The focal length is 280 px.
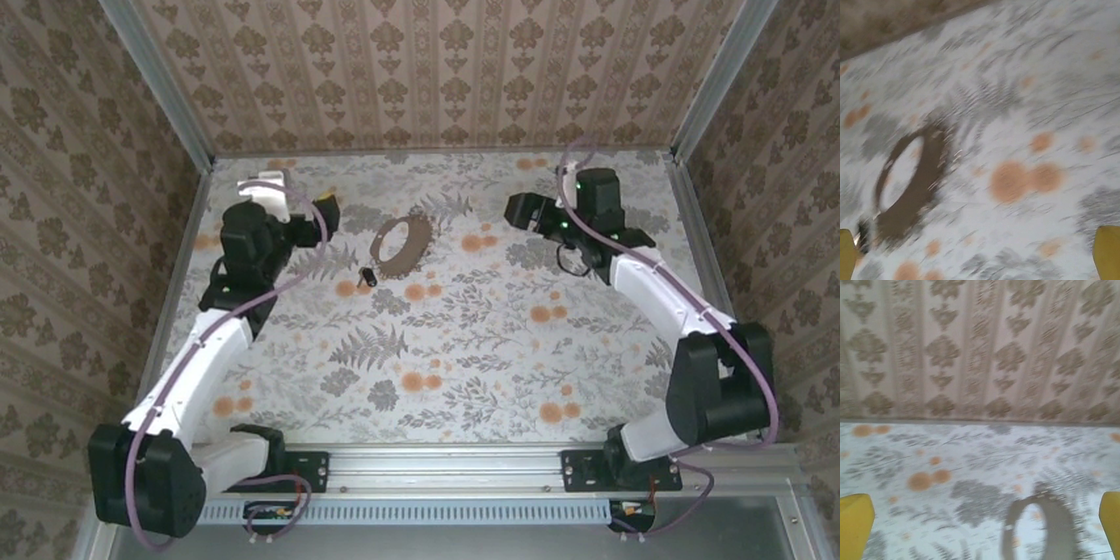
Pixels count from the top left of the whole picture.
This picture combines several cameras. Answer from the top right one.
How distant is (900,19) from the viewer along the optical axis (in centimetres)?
53.1

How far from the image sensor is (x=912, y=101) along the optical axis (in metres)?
0.443

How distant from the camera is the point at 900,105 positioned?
0.456 meters

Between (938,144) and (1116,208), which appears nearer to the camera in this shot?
(1116,208)

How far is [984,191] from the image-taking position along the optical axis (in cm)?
31.8

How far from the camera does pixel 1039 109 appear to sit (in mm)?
315

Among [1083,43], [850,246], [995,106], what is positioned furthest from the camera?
[995,106]

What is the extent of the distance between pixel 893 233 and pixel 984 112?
0.200 meters

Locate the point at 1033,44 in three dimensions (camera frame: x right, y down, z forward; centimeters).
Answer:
(6.7, -11.9, 35.0)

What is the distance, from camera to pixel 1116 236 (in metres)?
0.083

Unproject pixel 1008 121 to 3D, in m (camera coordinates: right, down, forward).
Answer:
(0.034, -0.022, 0.332)

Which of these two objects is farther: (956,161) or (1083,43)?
(956,161)

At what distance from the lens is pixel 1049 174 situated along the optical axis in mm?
285

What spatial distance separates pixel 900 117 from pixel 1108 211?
0.325 m

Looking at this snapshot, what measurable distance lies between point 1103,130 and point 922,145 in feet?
0.777

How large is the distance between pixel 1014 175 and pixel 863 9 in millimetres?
439

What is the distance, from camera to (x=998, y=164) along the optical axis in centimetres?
32.0
